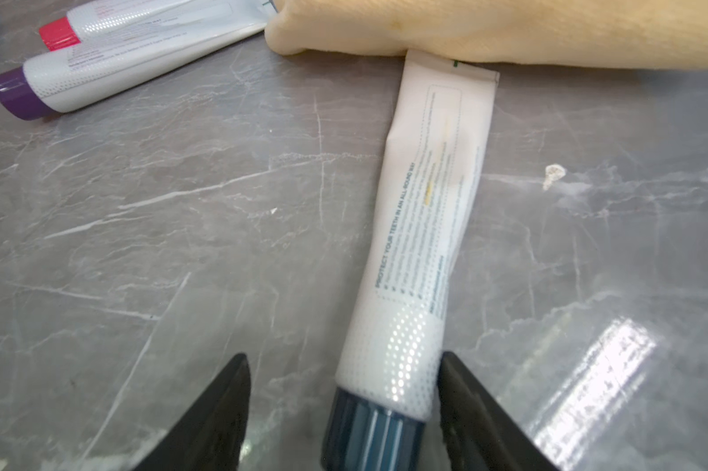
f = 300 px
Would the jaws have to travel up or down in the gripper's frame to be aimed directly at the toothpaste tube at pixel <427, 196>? up
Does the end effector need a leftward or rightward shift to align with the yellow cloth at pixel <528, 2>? right
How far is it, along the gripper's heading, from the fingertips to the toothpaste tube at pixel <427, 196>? 4.7 centimeters
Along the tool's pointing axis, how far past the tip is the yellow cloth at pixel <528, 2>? 6.8 centimeters
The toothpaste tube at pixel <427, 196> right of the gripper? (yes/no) yes
